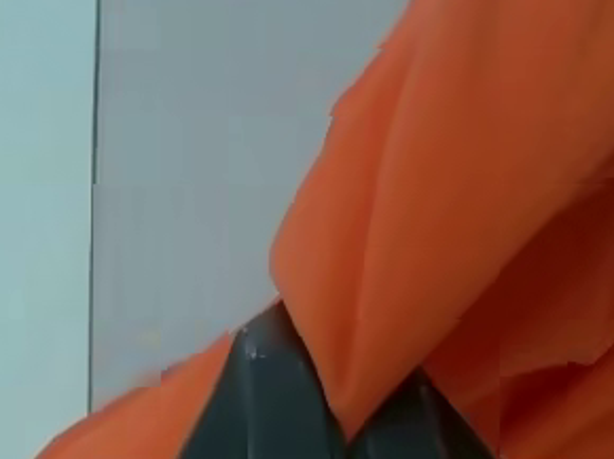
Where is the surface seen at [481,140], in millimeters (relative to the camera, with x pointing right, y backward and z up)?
(15, -75, 8)

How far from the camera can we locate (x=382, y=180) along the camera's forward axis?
76 millimetres

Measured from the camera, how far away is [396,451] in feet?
0.223

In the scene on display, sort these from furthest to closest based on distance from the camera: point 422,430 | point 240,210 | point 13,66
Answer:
1. point 13,66
2. point 240,210
3. point 422,430

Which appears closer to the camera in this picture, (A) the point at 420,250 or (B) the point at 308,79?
(A) the point at 420,250

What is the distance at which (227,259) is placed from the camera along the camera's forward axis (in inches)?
10.31

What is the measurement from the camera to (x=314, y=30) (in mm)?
282

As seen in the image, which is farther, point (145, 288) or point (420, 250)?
point (145, 288)

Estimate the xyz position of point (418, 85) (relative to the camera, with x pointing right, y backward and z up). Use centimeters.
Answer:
(1.0, -7.7, 1.3)

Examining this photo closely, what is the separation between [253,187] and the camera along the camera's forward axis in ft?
0.881

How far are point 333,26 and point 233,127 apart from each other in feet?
0.152

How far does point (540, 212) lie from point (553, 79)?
1.2 centimetres

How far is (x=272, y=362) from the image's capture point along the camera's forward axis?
74 mm

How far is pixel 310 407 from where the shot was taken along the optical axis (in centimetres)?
7.0

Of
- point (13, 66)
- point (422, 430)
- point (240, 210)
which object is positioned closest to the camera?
point (422, 430)

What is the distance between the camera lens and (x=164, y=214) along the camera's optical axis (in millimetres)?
278

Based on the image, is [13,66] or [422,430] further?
[13,66]

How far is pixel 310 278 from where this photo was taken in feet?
0.253

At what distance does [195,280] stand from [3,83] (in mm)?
135

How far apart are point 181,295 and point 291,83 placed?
78mm

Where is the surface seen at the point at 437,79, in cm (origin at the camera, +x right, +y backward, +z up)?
(1.1, -7.6, 1.3)

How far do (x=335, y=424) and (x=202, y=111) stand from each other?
8.98 inches
